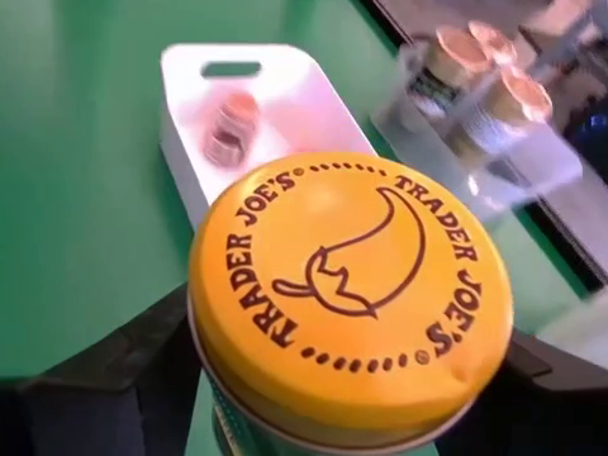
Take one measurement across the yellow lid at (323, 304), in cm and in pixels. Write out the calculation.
Physical size ≈ 5.1 cm
Edges: (189, 304), (512, 304)
Apparent size = 512 - 189 = 323 px
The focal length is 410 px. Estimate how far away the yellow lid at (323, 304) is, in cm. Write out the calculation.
Depth = focal length × physical size / apparent size = 410 × 5.1 / 323 = 6.5 cm
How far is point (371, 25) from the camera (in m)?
0.610
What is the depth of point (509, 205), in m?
0.386
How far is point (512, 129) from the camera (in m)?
0.395
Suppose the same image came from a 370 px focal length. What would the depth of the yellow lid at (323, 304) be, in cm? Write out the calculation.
Depth = focal length × physical size / apparent size = 370 × 5.1 / 323 = 5.8 cm
